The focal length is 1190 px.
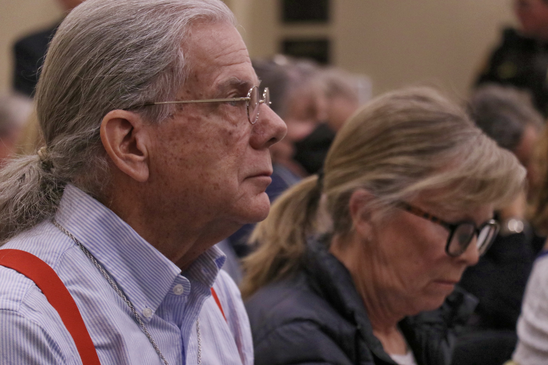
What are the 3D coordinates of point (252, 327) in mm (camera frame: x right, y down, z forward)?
(-60, 398, 3262)

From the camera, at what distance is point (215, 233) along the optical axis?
2.33 meters

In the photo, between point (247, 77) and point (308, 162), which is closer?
point (247, 77)

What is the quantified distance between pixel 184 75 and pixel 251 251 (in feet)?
10.2

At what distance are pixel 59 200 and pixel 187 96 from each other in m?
0.31

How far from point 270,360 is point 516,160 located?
1058 mm

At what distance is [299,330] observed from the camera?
3080mm

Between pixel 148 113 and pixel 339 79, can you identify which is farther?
pixel 339 79

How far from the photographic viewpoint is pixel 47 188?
226cm

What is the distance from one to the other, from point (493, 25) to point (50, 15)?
6.13 metres

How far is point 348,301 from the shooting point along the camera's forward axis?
326cm

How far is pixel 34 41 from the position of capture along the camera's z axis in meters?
6.53

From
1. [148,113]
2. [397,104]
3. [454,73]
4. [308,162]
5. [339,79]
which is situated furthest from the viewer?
[454,73]

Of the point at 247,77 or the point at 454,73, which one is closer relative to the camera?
the point at 247,77

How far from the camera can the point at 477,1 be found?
1314 centimetres

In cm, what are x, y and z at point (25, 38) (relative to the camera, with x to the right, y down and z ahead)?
(-138, -80, 662)

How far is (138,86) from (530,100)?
288 inches

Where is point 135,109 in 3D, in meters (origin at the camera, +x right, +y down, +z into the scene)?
(-0.25, -0.13, 2.14)

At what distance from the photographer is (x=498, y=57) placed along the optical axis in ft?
37.1

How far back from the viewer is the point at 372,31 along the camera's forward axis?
13492mm

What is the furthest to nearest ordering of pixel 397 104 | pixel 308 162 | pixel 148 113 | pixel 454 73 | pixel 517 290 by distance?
pixel 454 73 > pixel 308 162 > pixel 517 290 > pixel 397 104 > pixel 148 113

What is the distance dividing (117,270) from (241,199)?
0.97ft

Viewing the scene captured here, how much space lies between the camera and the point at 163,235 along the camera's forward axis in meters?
2.23
